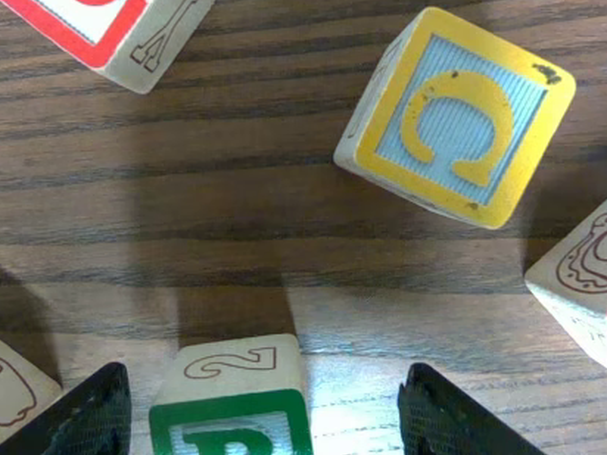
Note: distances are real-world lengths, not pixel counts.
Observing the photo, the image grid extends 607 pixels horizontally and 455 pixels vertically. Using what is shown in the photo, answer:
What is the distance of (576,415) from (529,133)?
8.1 cm

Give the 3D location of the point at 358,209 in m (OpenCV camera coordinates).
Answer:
(0.013, -0.004, 0.116)

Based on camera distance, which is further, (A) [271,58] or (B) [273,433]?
(A) [271,58]

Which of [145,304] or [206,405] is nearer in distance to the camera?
[206,405]

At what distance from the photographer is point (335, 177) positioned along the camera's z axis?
115mm

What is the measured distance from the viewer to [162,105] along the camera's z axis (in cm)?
11.0

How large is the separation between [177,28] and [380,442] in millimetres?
110

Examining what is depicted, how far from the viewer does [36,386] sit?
11.1cm

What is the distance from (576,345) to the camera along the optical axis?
0.124 metres

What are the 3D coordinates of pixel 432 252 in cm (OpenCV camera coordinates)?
(3.1, 0.6, 11.8)

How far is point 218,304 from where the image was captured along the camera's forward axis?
0.384 feet

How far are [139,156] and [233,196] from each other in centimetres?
2.4

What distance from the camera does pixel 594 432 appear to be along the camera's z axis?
12.7 centimetres

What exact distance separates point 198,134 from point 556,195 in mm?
86

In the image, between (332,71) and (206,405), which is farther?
(332,71)

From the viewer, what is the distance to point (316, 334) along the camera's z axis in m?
0.119

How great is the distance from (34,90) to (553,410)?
0.491 feet

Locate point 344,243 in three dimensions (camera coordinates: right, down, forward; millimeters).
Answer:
(9, 4, 117)

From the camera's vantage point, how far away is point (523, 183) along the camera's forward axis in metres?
0.086

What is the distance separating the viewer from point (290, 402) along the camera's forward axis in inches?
3.51
